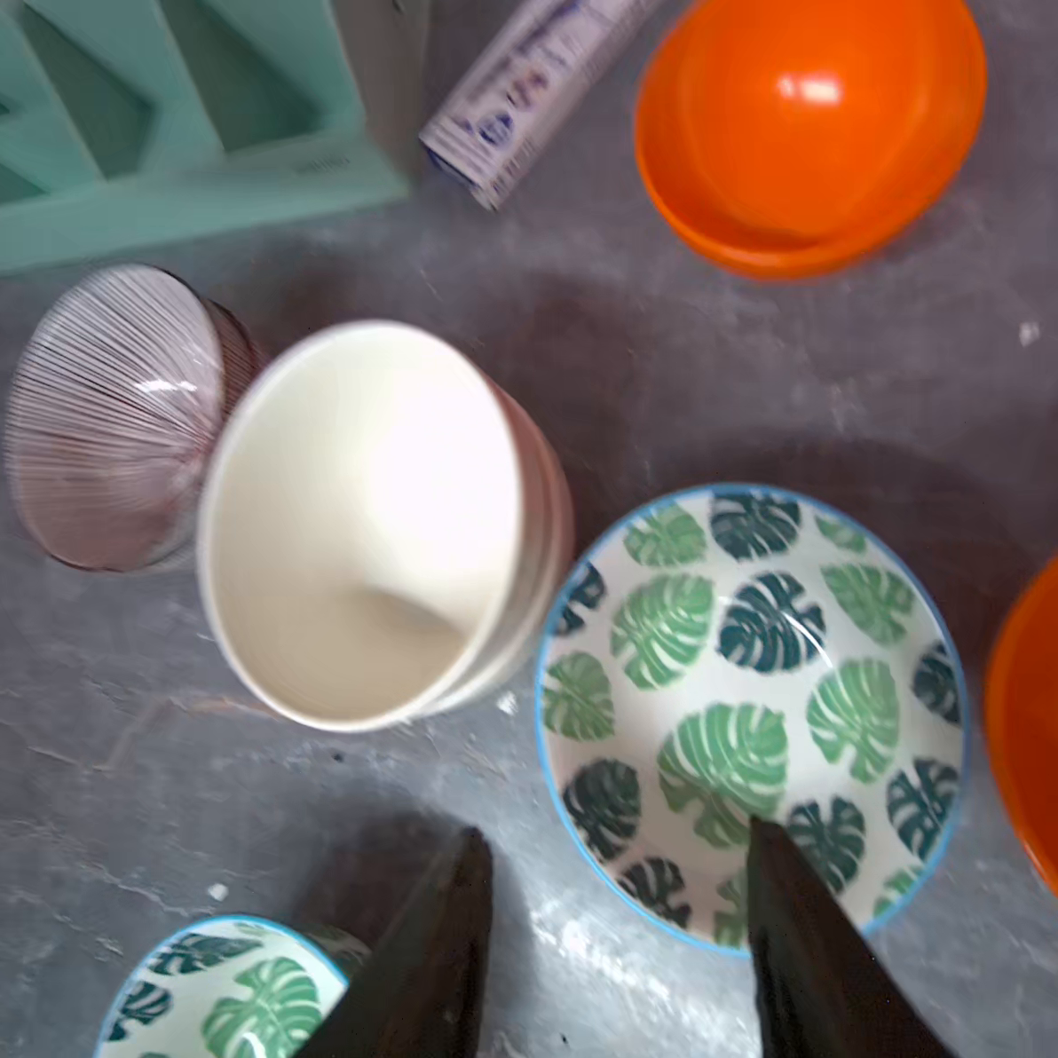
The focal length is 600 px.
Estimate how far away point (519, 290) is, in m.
0.283
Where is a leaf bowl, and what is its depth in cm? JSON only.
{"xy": [753, 671], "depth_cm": 21.5}
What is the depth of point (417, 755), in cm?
25.4
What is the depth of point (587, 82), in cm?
28.9
